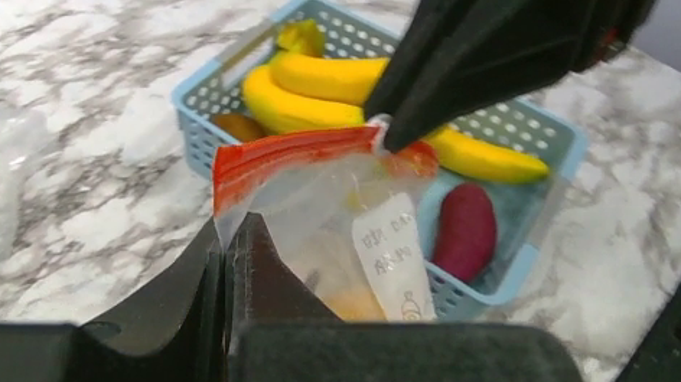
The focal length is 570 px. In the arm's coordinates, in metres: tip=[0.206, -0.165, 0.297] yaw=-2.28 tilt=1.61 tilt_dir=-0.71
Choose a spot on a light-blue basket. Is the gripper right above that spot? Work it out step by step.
Light-blue basket: at (520, 126)
Where the gripper would land: (233, 224)
Offset right in the image: about 0.259 m
Offset up in the image: about 0.266 m
Image right, in the arm's axes = (cos(yaw), sin(yaw)) = (cos(-2.28), sin(-2.28)) = (-0.651, -0.759)
Image up, in the arm's axes = (-sin(yaw), cos(yaw)) = (0.759, -0.651)
Move = offset right * image right + offset up * image up = 0.259 * (-0.651, -0.759) + 0.266 * (0.759, -0.651) = (0.033, -0.370) m
New position = tip + move = (0.206, -0.165) + (0.033, -0.370) = (0.239, -0.535) m
Distance to move = sqrt(0.033^2 + (-0.370)^2) = 0.371 m
Lined up (within 0.02 m)? 0.371 >= 0.02, so no
